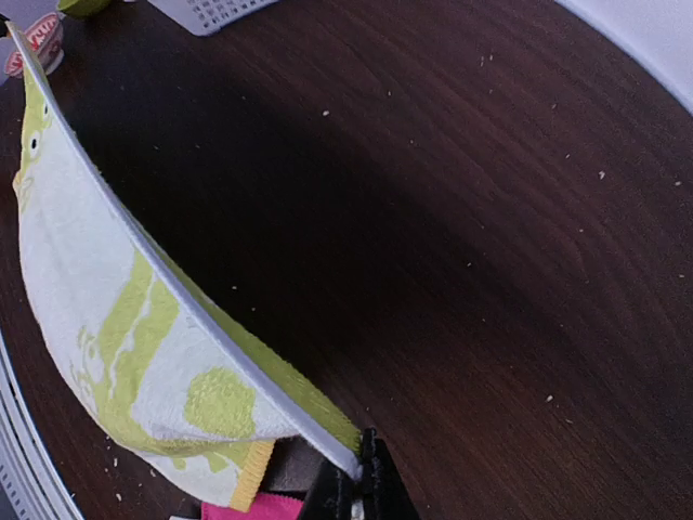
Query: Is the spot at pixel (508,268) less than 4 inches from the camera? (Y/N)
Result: N.
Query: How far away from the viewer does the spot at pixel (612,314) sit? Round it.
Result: 8 inches.
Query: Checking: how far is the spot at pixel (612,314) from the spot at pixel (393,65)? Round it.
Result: 10 inches.
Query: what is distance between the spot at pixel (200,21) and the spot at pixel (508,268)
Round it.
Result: 14 inches.
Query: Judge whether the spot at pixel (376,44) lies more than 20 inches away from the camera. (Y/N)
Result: N.
